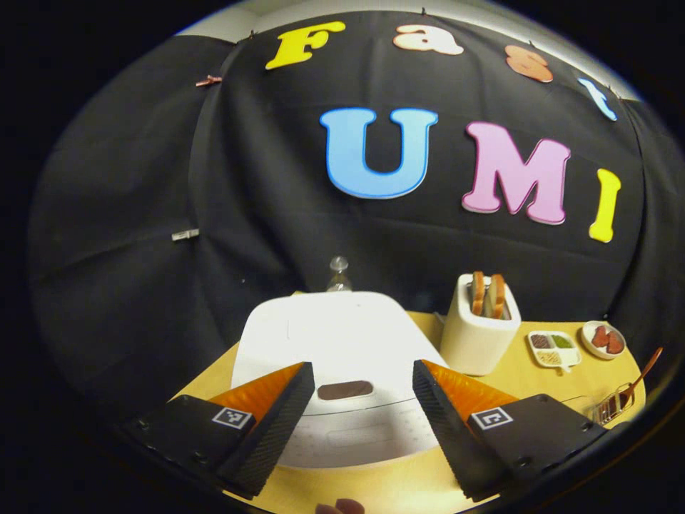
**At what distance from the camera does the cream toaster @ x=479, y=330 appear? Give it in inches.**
12 inches

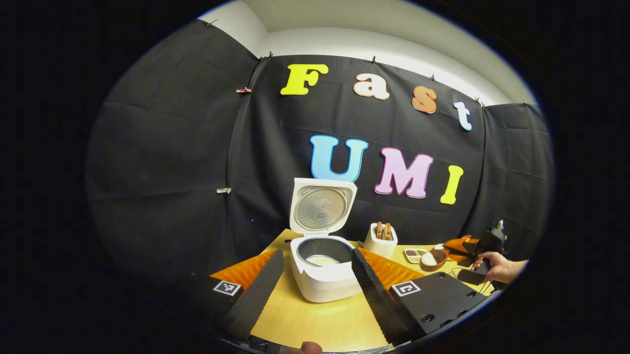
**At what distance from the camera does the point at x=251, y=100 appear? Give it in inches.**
35 inches

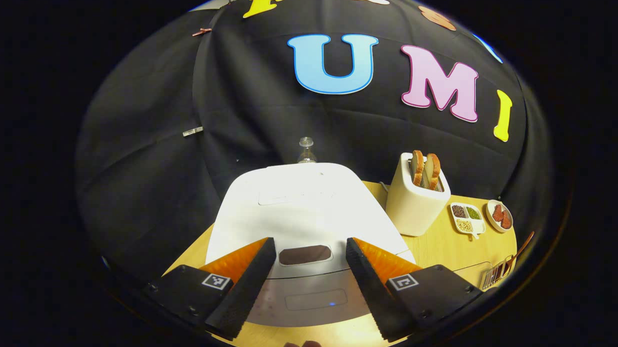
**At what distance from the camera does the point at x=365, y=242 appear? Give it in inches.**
5 inches

